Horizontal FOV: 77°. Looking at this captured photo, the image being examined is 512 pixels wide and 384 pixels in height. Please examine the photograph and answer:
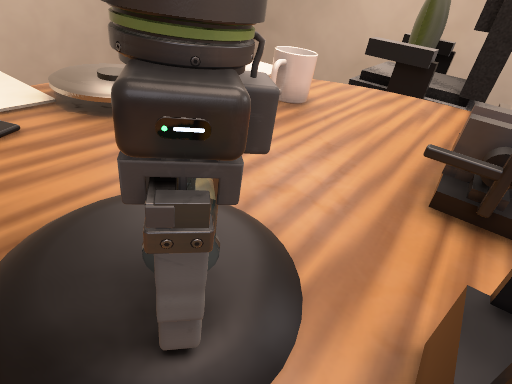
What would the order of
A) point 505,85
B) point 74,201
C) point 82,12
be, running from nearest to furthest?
point 74,201 → point 505,85 → point 82,12

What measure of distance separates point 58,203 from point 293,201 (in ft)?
0.755

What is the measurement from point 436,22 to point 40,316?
1.588 metres

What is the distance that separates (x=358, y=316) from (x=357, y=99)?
615 mm

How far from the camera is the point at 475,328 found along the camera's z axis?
0.533ft

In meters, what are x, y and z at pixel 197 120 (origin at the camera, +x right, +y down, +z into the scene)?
(-0.020, -0.025, 0.111)

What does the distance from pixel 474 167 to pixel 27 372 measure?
1.260 feet

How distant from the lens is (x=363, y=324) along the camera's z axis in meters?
0.231

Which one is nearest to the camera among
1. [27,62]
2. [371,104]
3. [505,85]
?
[371,104]

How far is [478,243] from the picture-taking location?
33.2cm

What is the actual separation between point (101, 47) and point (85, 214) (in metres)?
2.943

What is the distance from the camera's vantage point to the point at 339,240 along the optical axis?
1.006ft

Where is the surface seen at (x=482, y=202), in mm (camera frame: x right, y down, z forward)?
(232, 11, 330)

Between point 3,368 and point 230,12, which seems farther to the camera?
point 3,368

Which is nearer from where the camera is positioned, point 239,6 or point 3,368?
point 239,6

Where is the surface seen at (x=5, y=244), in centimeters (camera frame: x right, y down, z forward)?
(-19.4, 4.1, 24.9)

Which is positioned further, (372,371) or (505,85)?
(505,85)

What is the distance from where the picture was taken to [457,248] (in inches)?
12.62

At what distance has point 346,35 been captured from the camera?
2537mm

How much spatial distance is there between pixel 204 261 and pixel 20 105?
0.473 meters

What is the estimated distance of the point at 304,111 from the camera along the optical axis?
2.033ft

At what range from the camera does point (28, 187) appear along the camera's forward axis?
0.312 m

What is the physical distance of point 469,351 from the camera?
0.495ft
